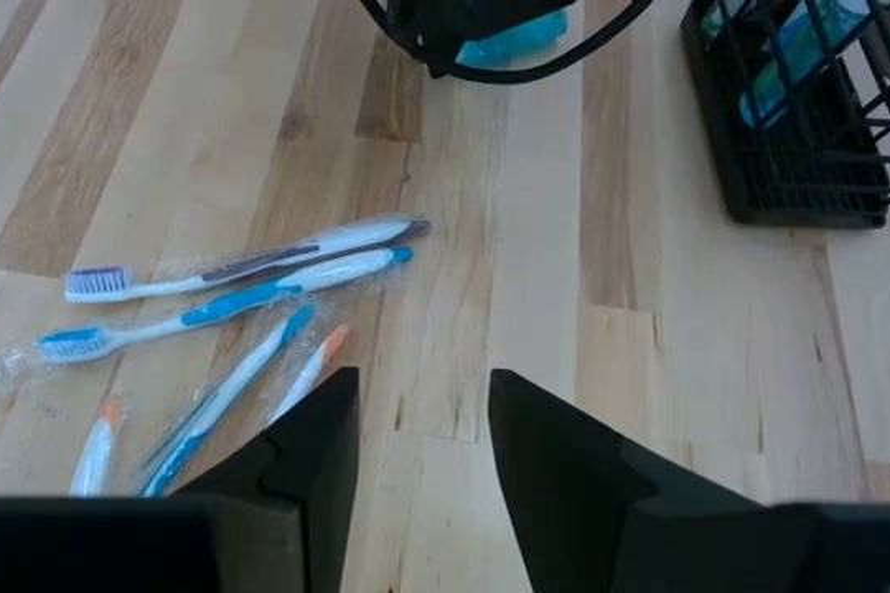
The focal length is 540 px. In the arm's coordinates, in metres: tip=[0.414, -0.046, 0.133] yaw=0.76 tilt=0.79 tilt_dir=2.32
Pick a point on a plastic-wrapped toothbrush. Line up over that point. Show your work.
Plastic-wrapped toothbrush: pixel (196, 427)
Where the gripper would land: (392, 471)
Offset right in the picture ≈ -0.088 m
Offset up in the picture ≈ 0.018 m
Picture right, in the arm's axes = (cos(yaw), sin(yaw)) = (cos(0.76), sin(0.76)) = (0.725, 0.689)
Picture up, in the arm's axes = (-sin(yaw), cos(yaw)) = (-0.689, 0.725)
Move = offset right × picture right + offset up × picture up = -0.088 × (0.725, 0.689) + 0.018 × (-0.689, 0.725) = (-0.076, -0.048) m
New position = tip + move = (0.414, -0.046) + (-0.076, -0.048) = (0.338, -0.094) m
Distance to move = √((-0.076)² + (-0.048)²) = 0.090 m
Lined up to begin with (within 0.02 m)? 0.090 ≥ 0.02, so no
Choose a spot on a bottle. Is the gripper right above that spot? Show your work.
Bottle: pixel (485, 55)
Where the gripper would land: (392, 471)
Offset right in the picture ≈ 0.058 m
Offset up in the picture ≈ 0.241 m
Picture right, in the arm's axes = (cos(yaw), sin(yaw)) = (cos(0.76), sin(0.76)) = (0.725, 0.689)
Picture up, in the arm's axes = (-sin(yaw), cos(yaw)) = (-0.689, 0.725)
Move = offset right × picture right + offset up × picture up = 0.058 × (0.725, 0.689) + 0.241 × (-0.689, 0.725) = (-0.124, 0.215) m
New position = tip + move = (0.414, -0.046) + (-0.124, 0.215) = (0.290, 0.169) m
Distance to move = √((-0.124)² + 0.215²) = 0.248 m
Lined up (within 0.02 m)? 0.248 ≥ 0.02, so no
